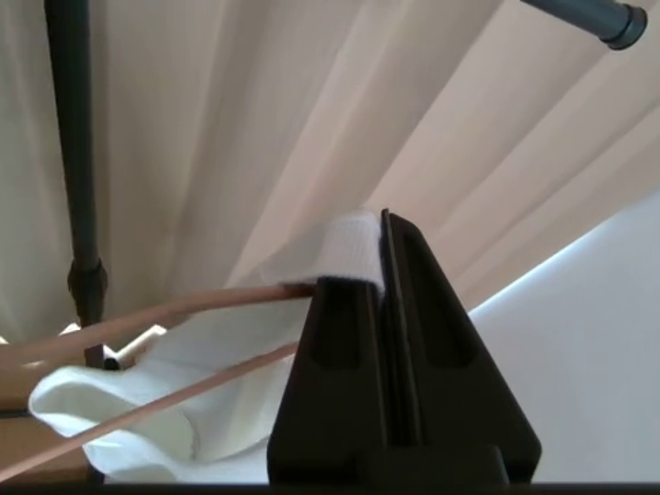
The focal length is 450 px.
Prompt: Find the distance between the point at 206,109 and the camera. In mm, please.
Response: 574 mm

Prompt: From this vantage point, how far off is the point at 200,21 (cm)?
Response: 46.9 cm

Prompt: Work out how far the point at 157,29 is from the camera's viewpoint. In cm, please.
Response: 47.4 cm

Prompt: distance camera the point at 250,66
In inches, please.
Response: 20.7 in

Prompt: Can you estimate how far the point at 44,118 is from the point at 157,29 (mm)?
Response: 224 mm

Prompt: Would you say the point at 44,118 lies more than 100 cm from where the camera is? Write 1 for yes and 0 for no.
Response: 0

